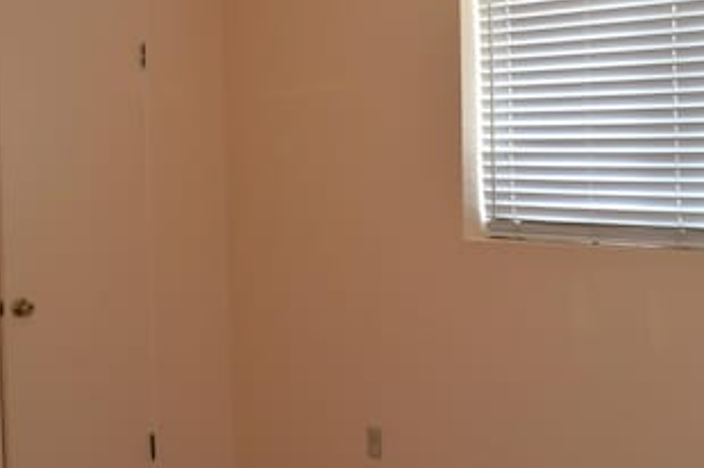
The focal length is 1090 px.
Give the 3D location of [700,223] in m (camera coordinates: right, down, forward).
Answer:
(1.07, -0.03, 3.30)

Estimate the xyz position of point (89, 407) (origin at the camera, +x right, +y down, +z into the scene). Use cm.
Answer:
(-100, 66, 426)

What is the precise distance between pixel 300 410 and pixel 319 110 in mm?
1210

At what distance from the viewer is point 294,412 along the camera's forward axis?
4.48 m

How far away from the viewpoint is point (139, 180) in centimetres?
437

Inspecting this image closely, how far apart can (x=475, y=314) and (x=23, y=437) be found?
1715 millimetres

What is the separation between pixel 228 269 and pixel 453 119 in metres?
1.34

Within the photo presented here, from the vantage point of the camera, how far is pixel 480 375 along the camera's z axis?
3818 millimetres

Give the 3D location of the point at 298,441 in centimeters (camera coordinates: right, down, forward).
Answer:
(-21, 84, 447)

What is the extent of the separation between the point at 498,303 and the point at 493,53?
871mm

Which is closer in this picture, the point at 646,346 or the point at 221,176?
the point at 646,346

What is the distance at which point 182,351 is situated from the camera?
4549 millimetres

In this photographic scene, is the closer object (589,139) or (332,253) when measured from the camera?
(589,139)

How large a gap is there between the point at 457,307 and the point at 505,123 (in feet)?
2.21

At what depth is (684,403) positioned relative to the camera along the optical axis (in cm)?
331

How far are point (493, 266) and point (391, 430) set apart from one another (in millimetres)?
794

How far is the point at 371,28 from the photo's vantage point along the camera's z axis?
4.05 m

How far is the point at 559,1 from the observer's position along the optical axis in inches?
140

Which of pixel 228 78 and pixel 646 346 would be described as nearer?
pixel 646 346

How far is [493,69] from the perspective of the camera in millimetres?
3772

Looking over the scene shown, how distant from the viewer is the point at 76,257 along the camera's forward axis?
13.8ft
